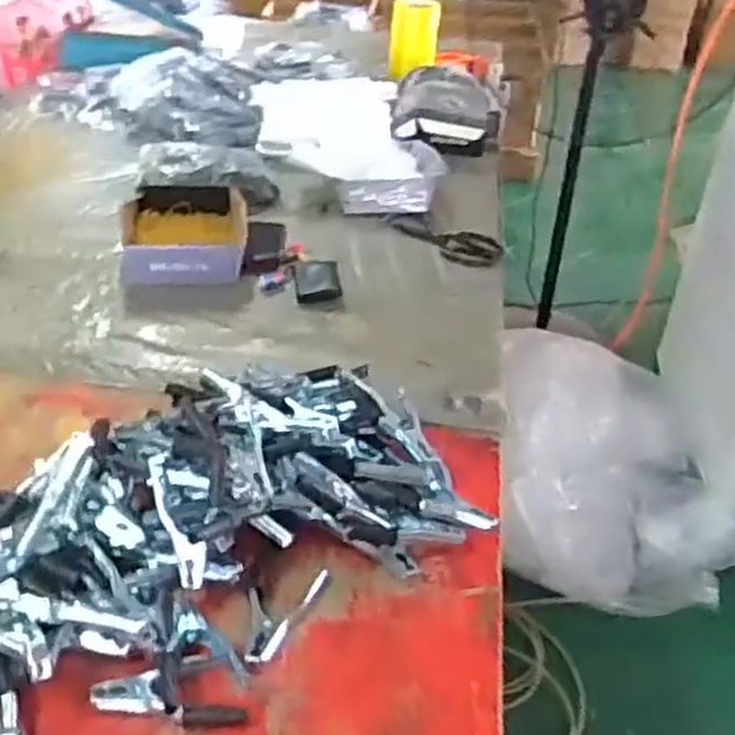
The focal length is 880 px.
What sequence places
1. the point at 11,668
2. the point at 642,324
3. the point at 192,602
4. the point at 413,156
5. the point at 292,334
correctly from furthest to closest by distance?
the point at 642,324 > the point at 413,156 > the point at 292,334 > the point at 192,602 > the point at 11,668

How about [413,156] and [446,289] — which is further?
[413,156]

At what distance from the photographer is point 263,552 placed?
1.024 meters

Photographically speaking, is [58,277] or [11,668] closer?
[11,668]

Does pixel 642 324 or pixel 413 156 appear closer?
pixel 413 156

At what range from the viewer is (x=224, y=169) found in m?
1.832

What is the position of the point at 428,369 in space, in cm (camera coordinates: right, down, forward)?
(9.4, 0.3, 136.5)

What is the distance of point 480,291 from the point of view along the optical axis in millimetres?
1566

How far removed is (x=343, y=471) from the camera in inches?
42.74

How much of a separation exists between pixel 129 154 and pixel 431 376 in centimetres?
99.3

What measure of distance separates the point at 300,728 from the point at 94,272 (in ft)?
3.085

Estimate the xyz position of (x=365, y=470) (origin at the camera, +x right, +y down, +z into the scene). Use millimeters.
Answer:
(-3, 126, 1082)

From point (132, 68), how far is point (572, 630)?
1.746 m

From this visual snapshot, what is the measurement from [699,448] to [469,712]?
161.9 cm

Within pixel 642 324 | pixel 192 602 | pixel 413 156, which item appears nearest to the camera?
pixel 192 602

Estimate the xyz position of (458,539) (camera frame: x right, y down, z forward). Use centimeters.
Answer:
(10.6, 19.9, 102.6)

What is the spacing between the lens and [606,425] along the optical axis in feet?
7.022

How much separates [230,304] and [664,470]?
1.274 meters

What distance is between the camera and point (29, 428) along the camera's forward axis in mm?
1196

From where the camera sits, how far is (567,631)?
204.0cm

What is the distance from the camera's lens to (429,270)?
5.355 feet

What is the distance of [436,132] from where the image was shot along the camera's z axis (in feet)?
6.821

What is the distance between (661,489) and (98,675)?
165.0 cm
